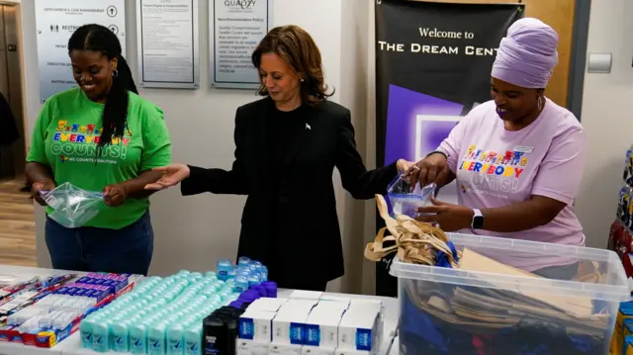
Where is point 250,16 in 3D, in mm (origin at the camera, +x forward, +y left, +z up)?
(2988, 336, 823)

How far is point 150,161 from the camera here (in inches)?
92.6

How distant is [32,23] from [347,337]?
2.70 metres

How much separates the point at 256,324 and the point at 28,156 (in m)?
1.48

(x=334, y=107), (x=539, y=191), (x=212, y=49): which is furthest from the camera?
(x=212, y=49)

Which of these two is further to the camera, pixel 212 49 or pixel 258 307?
pixel 212 49

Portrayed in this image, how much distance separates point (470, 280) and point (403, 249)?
0.18m

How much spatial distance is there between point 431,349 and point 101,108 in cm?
163

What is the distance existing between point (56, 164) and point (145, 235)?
1.47ft

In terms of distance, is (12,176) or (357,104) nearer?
(357,104)

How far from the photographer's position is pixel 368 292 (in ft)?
12.2

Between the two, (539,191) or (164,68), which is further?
(164,68)

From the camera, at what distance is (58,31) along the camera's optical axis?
10.4 feet

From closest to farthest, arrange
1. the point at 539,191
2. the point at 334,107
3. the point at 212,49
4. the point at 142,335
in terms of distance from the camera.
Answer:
the point at 142,335
the point at 539,191
the point at 334,107
the point at 212,49

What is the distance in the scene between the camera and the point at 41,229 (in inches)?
133

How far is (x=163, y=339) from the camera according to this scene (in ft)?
4.99

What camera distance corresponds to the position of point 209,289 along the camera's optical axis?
1803 mm

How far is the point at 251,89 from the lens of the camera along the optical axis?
3082 millimetres

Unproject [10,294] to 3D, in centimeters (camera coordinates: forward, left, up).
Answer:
(186, 97, -37)

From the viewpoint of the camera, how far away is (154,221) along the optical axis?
3.31m

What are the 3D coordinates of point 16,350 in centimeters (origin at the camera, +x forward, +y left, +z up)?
(161, 82, -47)

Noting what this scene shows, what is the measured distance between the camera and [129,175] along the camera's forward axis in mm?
2336

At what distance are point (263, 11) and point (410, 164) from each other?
133 cm
